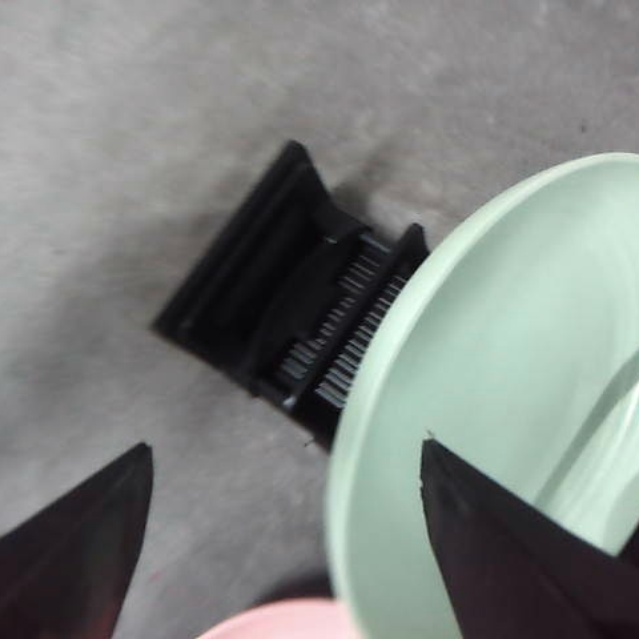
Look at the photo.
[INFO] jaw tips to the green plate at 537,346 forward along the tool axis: 110 mm
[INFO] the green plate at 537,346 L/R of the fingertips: Right
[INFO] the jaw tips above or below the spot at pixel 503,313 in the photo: Below
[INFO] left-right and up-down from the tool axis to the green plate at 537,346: 98 mm right, 23 mm down
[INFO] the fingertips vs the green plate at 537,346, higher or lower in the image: Lower
